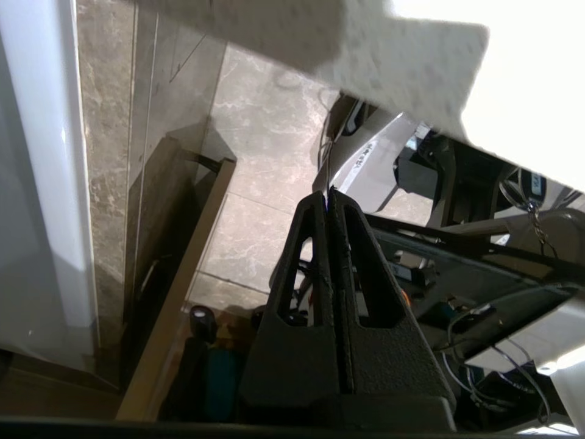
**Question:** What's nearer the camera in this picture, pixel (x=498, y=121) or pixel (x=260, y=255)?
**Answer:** Pixel (x=498, y=121)

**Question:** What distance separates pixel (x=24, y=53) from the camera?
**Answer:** 41.9 cm

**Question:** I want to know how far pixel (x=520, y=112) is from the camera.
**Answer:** 14.9 cm

